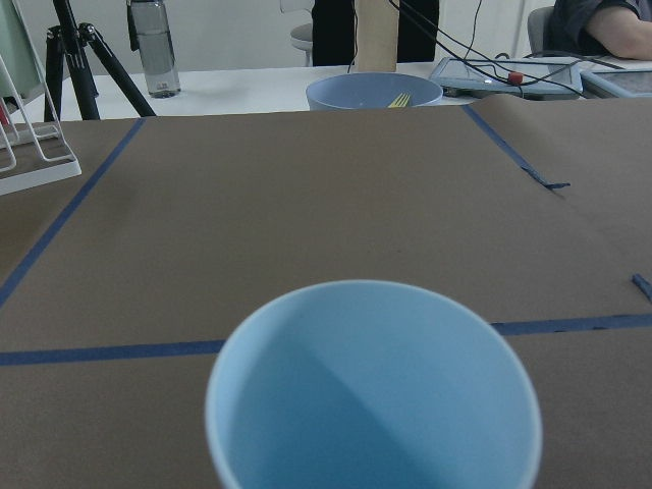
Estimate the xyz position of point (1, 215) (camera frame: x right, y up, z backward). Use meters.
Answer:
(-0.267, 0.026, -0.388)

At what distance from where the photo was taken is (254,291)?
29.8 cm

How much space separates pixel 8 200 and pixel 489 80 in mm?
852

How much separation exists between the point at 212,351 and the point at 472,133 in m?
0.38

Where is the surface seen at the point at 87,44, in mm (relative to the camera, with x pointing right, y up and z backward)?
(-344, 292, -680)

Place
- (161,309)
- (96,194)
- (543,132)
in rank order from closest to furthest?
(161,309) → (96,194) → (543,132)

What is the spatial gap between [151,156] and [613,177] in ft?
1.44

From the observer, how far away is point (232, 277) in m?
0.31

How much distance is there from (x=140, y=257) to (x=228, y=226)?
6.8cm

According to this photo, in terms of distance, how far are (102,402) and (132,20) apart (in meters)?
0.91

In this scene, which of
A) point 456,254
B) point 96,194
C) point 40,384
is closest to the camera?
point 40,384

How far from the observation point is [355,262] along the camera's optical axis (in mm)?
323

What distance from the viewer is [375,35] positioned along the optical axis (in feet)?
3.56

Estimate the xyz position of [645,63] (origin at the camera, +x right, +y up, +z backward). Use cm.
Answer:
(75.1, 43.3, -110.8)

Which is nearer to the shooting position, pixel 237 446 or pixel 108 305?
pixel 237 446

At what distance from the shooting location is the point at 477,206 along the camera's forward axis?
0.38 meters

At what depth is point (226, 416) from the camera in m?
0.14

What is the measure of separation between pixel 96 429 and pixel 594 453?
0.22 metres

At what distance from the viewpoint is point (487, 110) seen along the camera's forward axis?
572mm

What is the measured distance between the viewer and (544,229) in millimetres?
352

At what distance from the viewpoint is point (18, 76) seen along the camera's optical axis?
43.0 centimetres

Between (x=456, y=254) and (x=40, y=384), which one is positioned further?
(x=456, y=254)

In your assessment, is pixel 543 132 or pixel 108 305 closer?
pixel 108 305
